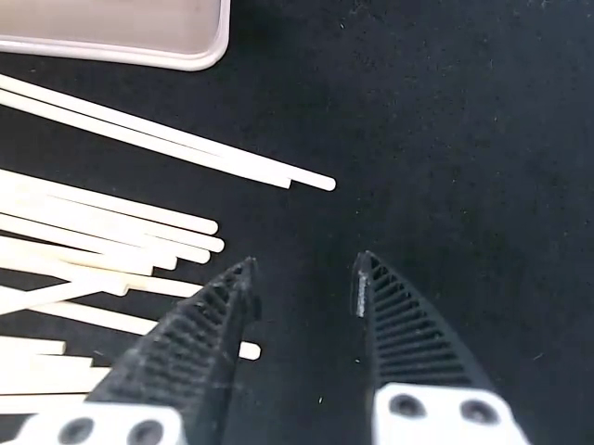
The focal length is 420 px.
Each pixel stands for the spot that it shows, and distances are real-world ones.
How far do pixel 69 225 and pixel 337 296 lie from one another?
0.112 m

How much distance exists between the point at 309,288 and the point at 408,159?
0.076 meters

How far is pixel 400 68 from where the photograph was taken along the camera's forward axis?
0.676ft

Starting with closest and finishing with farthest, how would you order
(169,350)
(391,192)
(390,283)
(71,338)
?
(169,350), (390,283), (71,338), (391,192)

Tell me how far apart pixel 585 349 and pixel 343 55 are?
0.173 m

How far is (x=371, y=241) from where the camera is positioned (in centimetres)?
18.4

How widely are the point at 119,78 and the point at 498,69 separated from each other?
183mm

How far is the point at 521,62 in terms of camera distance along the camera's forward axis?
21.6cm

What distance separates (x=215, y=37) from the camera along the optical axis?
0.619ft

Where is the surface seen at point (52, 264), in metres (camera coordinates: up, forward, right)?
(-0.019, 0.163, -0.092)

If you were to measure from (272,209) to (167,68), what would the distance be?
0.260ft

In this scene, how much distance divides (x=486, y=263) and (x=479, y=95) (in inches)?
3.27

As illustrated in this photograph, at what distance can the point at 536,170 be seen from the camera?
0.203 m

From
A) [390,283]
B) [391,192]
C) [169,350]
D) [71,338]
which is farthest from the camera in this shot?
[391,192]

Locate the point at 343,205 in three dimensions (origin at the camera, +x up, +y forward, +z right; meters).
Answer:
(0.005, 0.186, 0.023)

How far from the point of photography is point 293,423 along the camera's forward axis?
0.163 meters

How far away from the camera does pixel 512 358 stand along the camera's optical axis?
181mm

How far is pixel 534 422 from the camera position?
17.6 centimetres

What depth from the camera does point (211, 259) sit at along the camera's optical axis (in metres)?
0.173

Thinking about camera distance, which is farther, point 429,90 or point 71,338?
point 429,90

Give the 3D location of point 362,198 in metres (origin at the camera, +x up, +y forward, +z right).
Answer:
(0.008, 0.188, 0.032)

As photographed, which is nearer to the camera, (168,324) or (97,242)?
(168,324)
